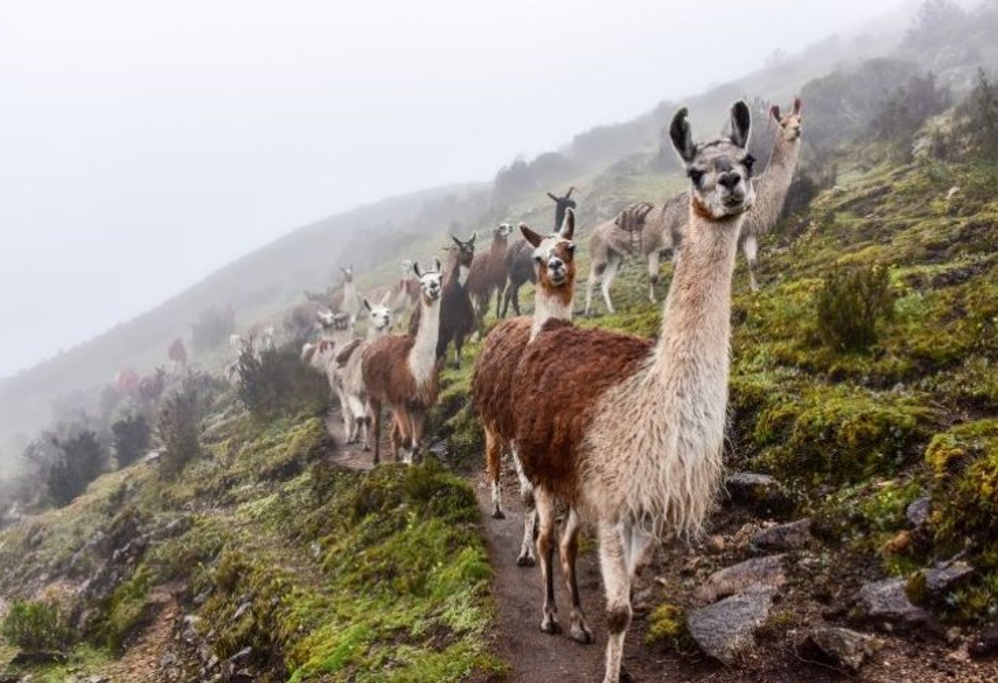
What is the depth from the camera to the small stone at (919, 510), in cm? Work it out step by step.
Edge pixels: (918, 497), (918, 528)
Actual span parallel to the image plane: about 19.5 cm
Span in pixels = 528 - 497 = 31 px
Focal length: about 690 px
Distance from the camera = focal length * actual span / span in pixels = 690 * 19.5 / 31 = 434.0 cm
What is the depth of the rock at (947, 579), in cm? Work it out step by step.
Edge pixels: (923, 584), (973, 566)
Actual span parallel to the image plane: about 29.6 cm
Span in pixels = sqrt((973 - 923)^2 + (584 - 566)^2) = 53 px
Distance from the camera = focal length * actual span / span in pixels = 690 * 29.6 / 53 = 385.4 cm
